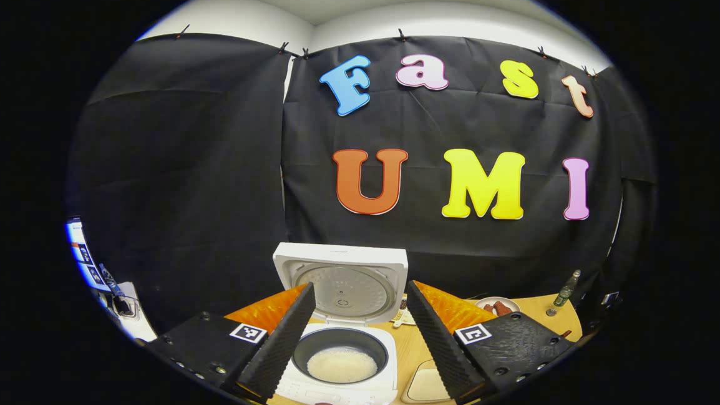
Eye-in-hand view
<question>What's the camera depth reading for the white rice cooker at <345, 345>? Give it in centimeters. Answer in JSON.</question>
<answer>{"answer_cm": 35.9}</answer>
<question>how far away is the point at <440, 140> from the camera in this shot
Give it in centimeters. Answer in JSON.</question>
<answer>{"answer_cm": 66.8}</answer>
<question>Say the depth of the point at <392, 130>. Give it in centimeters. Answer in JSON.</question>
<answer>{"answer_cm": 73.0}</answer>
